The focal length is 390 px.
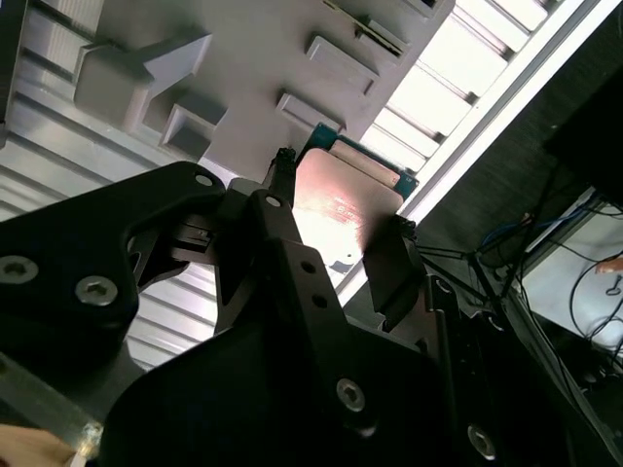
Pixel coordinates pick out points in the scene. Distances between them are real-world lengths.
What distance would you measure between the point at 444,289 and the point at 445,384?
0.043 m

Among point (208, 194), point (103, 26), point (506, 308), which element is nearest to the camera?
point (208, 194)

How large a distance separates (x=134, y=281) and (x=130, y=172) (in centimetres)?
32.5

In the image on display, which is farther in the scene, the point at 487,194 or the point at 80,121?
the point at 487,194

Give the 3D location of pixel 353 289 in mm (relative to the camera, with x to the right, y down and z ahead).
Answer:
(48, 64, 427)

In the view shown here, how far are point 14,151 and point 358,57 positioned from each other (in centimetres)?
31.8

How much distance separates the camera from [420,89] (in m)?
0.311

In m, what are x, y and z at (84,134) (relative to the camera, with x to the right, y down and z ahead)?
(-0.200, -0.086, 0.340)

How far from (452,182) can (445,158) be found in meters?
0.026

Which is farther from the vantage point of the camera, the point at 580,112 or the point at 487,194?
the point at 487,194

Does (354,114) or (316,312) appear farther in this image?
(354,114)

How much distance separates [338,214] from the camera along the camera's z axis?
153 mm

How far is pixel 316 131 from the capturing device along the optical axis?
0.133 metres

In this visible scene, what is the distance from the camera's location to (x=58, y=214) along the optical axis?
7.4cm

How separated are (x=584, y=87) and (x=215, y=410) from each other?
138.5cm

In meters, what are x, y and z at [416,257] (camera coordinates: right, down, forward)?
(0.036, 0.009, 0.132)

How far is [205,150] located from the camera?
321 millimetres

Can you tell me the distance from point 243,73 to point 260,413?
0.288 metres

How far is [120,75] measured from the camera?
0.563 feet

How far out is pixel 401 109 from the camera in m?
0.320

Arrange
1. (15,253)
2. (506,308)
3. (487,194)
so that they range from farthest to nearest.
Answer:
(487,194) > (506,308) > (15,253)

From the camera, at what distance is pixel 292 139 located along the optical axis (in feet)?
1.080

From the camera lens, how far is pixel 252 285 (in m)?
0.092
